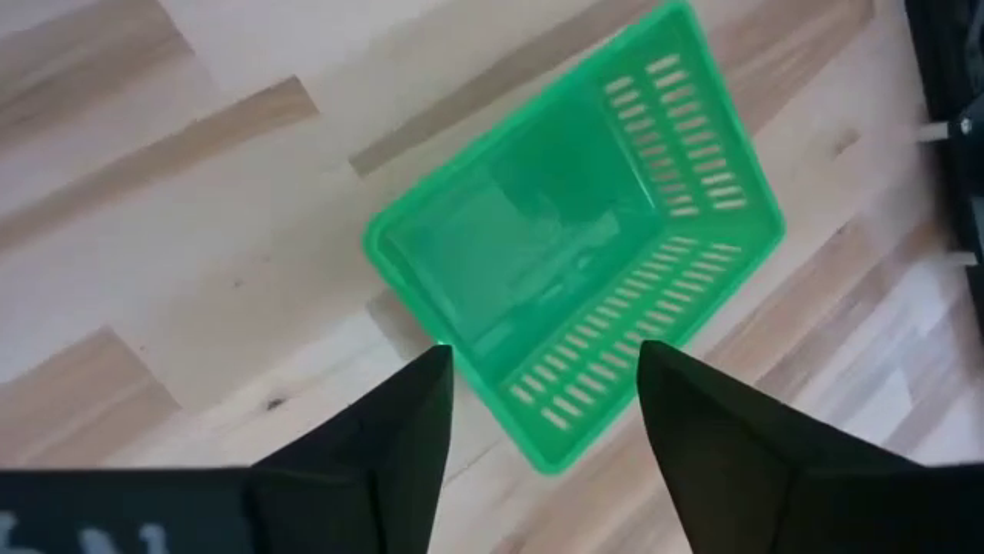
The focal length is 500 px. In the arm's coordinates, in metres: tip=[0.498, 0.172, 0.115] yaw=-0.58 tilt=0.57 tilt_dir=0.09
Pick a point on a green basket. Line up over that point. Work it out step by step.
Green basket: at (569, 246)
Where the gripper would land: (395, 316)
Gap right in the picture ~ 0.087 m
Gap up in the picture ~ 0.033 m
Picture right, in the arm's axes = (cos(yaw), sin(yaw)) = (cos(-0.58), sin(-0.58)) = (0.836, -0.548)
Picture up, in the arm's axes = (-sin(yaw), cos(yaw)) = (0.548, 0.836)
Move = gap right * picture right + gap up * picture up = 0.087 * (0.836, -0.548) + 0.033 * (0.548, 0.836) = (0.091, -0.020) m
New position = tip + move = (0.498, 0.172) + (0.091, -0.020) = (0.589, 0.152) m
Length of the move = sqrt(0.091**2 + (-0.020)**2) = 0.093 m
Lined up to begin with (within 0.02 m)? 0.093 >= 0.02, so no
